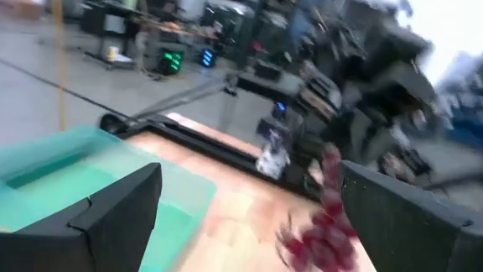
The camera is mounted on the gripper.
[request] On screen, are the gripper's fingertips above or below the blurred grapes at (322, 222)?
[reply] In the 2D image, the gripper's fingertips are above the blurred grapes at (322, 222).
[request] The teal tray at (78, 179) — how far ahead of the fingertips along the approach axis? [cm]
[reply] I'd say 28.0 cm.
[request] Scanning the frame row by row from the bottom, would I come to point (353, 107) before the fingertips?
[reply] No.
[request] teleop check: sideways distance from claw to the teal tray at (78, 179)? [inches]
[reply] That's 9.6 in to the left.
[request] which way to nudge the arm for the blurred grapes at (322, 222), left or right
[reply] Right, I think.
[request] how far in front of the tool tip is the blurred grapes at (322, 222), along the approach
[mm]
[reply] 154 mm ahead.
